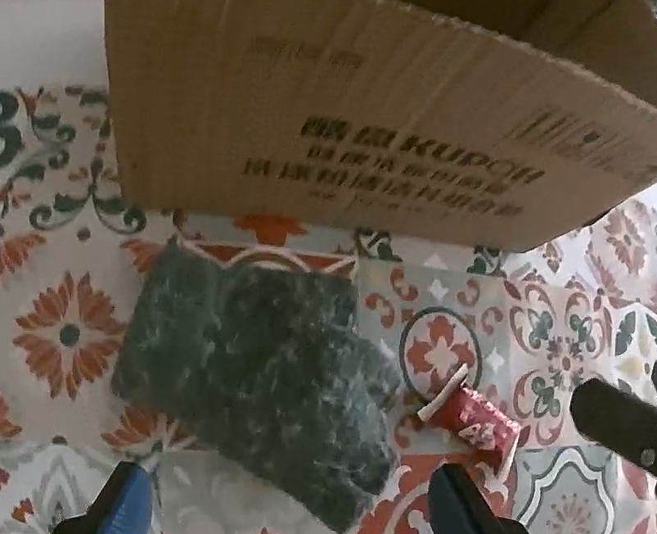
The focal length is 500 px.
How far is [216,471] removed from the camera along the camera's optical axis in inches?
8.05

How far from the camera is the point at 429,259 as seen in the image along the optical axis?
0.909 ft

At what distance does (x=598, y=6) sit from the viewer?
22.9 cm

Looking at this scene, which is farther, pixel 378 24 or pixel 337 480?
pixel 337 480

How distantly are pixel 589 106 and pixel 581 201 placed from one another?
0.077 metres

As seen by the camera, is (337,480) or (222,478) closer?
(337,480)

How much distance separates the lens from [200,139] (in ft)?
0.590

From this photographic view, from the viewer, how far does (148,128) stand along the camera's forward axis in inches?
6.73

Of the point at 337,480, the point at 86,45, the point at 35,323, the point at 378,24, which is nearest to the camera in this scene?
the point at 378,24

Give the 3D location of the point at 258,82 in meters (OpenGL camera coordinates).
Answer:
(-0.021, 0.059, -0.151)

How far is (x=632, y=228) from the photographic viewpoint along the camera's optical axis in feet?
1.161

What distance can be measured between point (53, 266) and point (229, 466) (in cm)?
12.5

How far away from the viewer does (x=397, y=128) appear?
6.93 inches

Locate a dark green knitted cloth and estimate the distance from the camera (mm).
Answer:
(263, 368), 196 mm

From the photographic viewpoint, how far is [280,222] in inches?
10.06

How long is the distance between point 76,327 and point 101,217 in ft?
0.185

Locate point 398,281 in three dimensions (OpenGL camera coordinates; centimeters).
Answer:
(3.7, -0.7, -26.6)

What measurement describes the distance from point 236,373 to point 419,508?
0.117 metres
